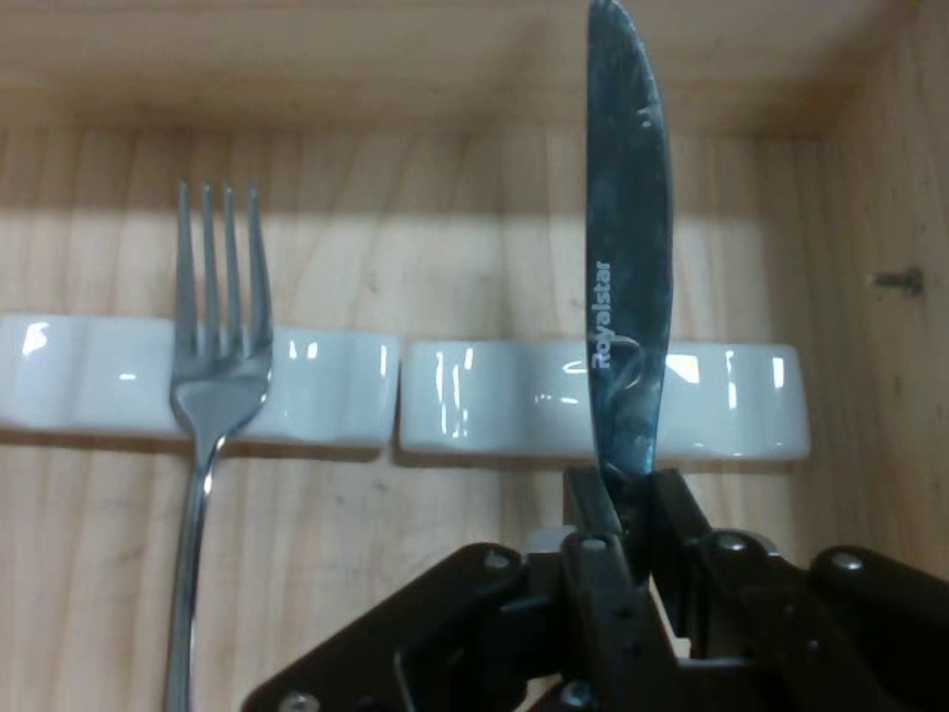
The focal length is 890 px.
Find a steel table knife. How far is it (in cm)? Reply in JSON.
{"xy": [626, 284], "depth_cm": 17.7}
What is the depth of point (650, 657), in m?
0.101
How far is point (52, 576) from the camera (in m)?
0.232
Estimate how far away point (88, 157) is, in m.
0.269
